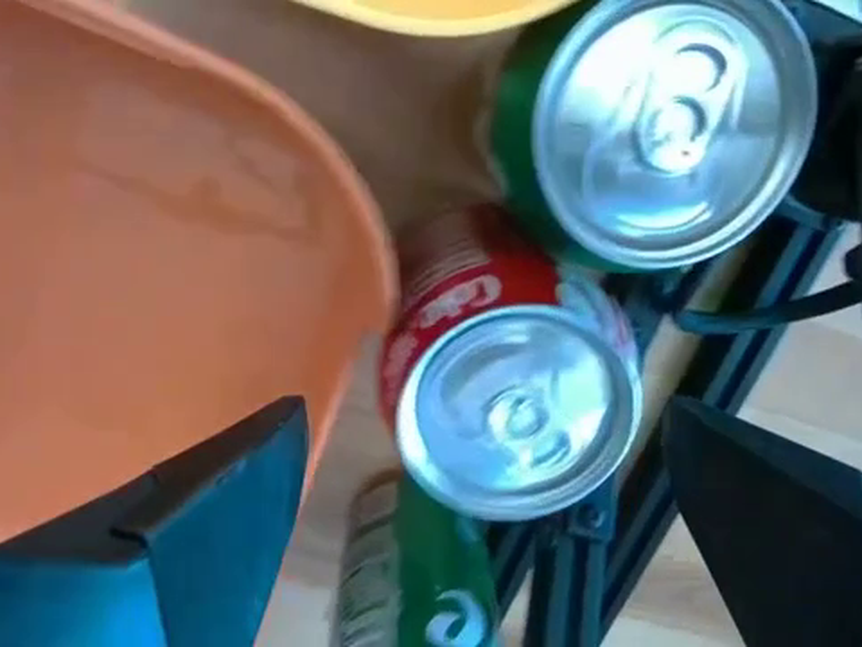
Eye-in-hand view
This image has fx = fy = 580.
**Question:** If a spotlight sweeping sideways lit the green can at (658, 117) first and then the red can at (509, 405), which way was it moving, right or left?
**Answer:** left

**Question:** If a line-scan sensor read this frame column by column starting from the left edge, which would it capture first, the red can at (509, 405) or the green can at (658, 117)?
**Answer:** the red can

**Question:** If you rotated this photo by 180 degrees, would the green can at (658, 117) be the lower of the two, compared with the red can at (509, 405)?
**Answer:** yes

